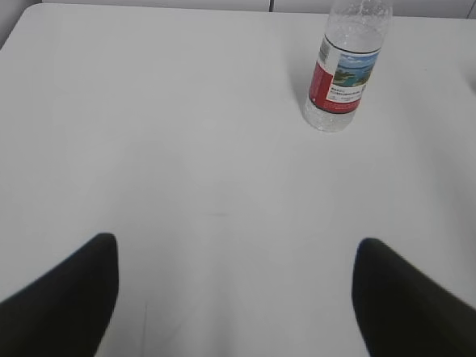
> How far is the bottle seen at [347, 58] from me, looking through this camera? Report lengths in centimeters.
41.5 centimetres.
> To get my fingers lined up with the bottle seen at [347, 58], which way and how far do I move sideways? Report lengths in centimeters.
11.5 centimetres to the right.
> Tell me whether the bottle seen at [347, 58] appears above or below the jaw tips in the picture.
Above.
